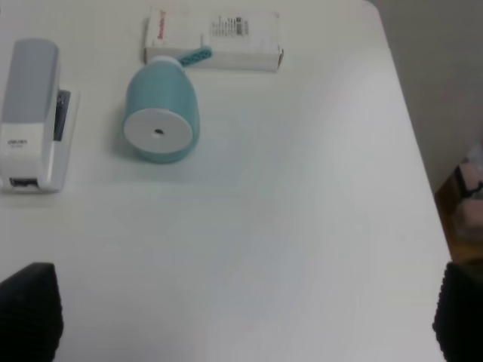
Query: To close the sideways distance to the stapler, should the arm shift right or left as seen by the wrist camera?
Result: left
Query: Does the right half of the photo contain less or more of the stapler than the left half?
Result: less
